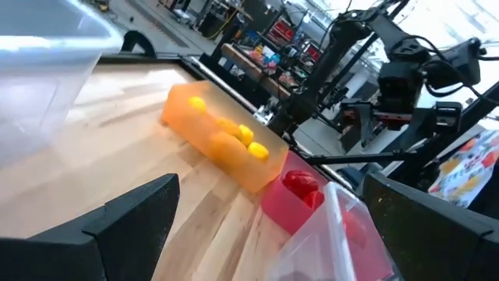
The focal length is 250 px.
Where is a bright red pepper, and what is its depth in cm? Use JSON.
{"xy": [300, 183], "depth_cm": 51.4}
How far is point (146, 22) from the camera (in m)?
3.725
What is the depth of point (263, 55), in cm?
224.0
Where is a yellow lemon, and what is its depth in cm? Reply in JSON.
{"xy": [246, 133], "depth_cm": 56.0}
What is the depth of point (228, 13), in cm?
443.0
